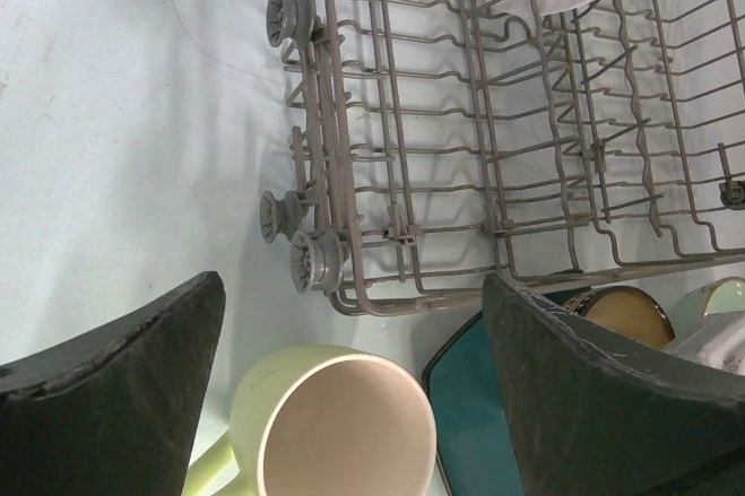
<question>How far should I advance the hand so its fingertips are level with the dish rack @ <326, 123>? Report lengths in cm. No need to be exact.</question>
<answer>approx. 11 cm</answer>
<question>Gripper needs to go left or right to reach the dish rack @ <326, 123>?</question>
<answer>left</answer>
